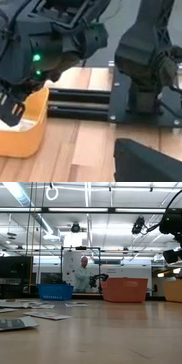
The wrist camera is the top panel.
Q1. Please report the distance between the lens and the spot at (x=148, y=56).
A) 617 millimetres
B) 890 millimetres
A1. A

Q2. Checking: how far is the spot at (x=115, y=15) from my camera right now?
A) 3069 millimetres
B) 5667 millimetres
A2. A

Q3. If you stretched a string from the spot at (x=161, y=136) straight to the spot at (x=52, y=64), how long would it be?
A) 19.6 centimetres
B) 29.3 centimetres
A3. B

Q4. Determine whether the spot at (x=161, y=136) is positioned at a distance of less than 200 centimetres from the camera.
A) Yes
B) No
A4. A

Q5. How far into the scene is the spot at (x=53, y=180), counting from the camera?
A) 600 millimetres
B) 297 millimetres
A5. A

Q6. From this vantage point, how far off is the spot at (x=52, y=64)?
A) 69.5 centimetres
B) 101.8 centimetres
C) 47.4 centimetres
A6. C

